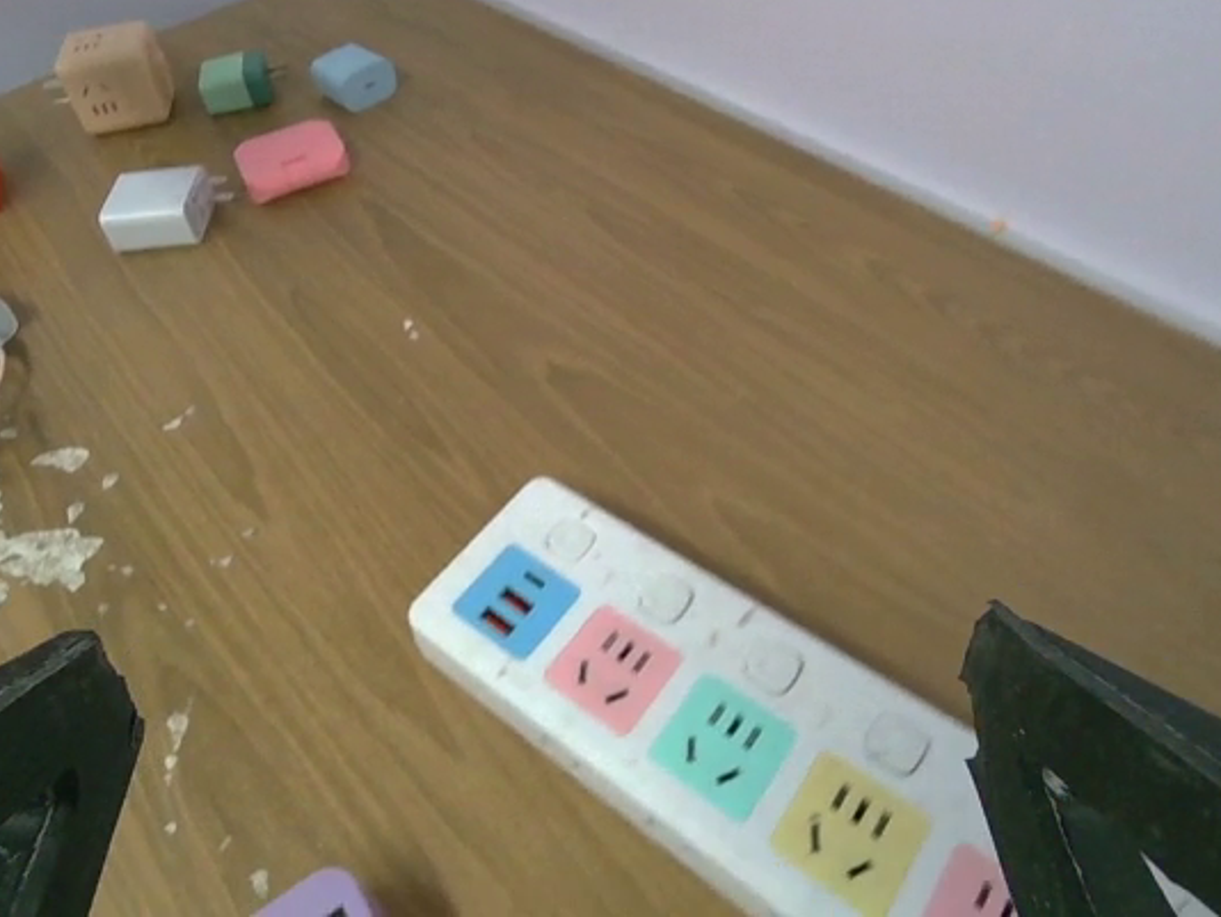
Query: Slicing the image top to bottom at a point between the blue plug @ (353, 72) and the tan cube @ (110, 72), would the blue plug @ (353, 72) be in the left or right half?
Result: right
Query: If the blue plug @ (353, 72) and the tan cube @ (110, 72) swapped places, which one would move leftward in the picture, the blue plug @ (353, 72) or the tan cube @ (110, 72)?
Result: the blue plug
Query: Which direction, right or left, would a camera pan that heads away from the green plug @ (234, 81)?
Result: right
